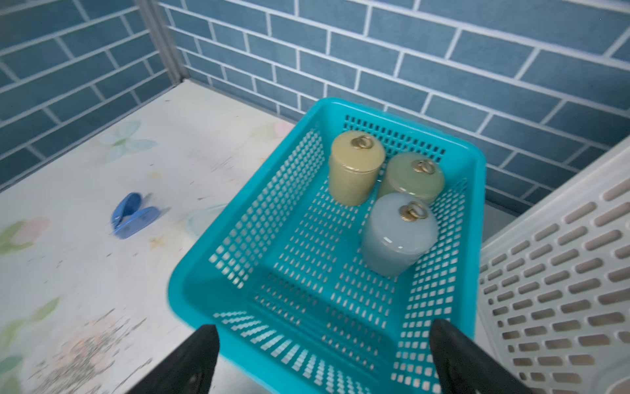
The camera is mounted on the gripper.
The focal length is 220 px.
Q1. With pixel columns counted from the left edge, is the centre column minus the blue clip's column positive or negative?
A1. positive

Q2. With the camera turning leftward, would whatever is at the centre of the current view leave the shot earlier or later than the blue clip?
A2. earlier

